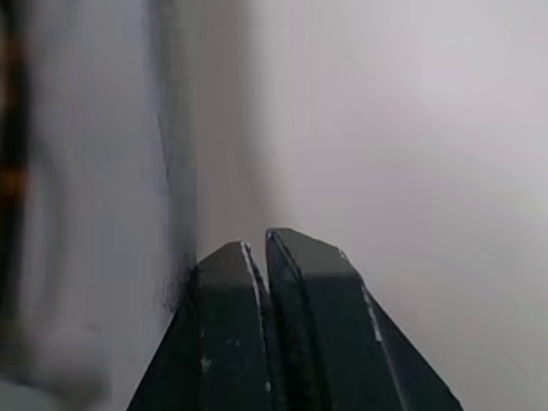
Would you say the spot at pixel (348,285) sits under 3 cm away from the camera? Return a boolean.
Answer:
false
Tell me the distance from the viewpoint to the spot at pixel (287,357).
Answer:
approximately 7.3 cm
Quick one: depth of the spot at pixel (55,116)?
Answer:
approximately 14.3 cm
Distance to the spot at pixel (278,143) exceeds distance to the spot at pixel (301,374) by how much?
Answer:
approximately 10.0 cm
